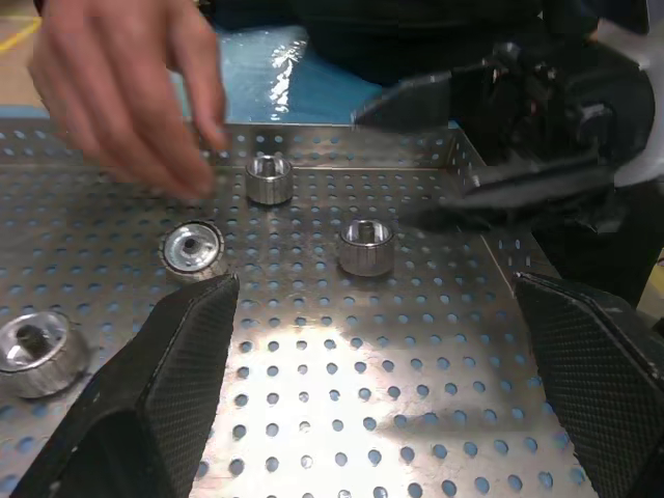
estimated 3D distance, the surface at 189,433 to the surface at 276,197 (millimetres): 232
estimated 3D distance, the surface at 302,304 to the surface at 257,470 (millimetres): 90
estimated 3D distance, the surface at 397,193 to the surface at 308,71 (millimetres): 262
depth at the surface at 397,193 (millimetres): 316
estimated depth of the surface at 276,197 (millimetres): 291
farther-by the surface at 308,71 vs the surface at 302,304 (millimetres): 261
